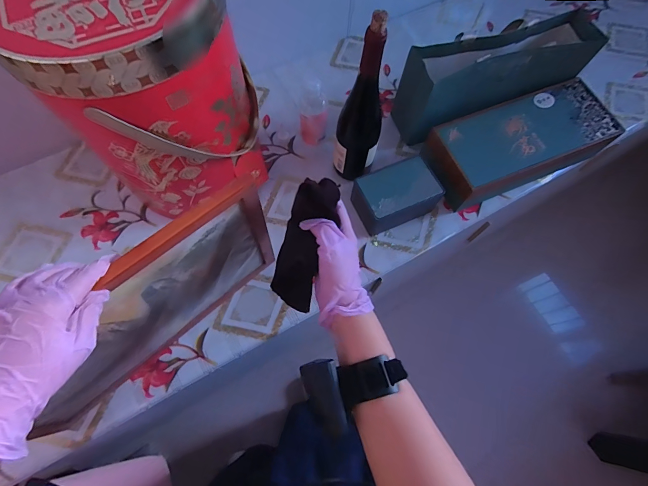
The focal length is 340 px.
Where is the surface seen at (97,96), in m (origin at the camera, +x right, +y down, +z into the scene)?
(-0.245, -0.159, 0.368)

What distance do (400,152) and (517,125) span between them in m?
0.23

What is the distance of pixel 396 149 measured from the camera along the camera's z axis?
0.75 m

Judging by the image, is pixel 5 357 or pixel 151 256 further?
pixel 151 256

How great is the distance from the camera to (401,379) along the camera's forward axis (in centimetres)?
33.5

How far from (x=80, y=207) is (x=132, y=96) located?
0.40 meters

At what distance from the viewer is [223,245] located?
0.44 meters

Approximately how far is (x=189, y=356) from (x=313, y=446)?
25.0 cm

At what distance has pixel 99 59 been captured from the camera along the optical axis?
0.33m

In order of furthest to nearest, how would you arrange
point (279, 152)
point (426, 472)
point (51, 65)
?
point (279, 152)
point (51, 65)
point (426, 472)

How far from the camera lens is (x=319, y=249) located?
368 millimetres

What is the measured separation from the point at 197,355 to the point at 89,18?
482mm

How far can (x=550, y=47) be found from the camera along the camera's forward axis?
63.5 centimetres

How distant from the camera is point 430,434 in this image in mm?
310

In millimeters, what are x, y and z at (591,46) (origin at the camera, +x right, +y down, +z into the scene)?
(510, -374, 657)

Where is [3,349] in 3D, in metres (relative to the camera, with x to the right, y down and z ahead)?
(-0.236, 0.078, 0.250)

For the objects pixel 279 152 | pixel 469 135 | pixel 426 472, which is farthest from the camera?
pixel 279 152

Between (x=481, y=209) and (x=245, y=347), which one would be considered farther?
(x=481, y=209)

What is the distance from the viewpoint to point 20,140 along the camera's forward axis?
80.6cm

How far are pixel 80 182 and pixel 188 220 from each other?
52.5cm

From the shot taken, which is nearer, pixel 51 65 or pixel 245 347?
pixel 51 65

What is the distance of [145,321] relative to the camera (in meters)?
0.44

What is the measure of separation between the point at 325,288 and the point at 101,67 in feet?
1.03
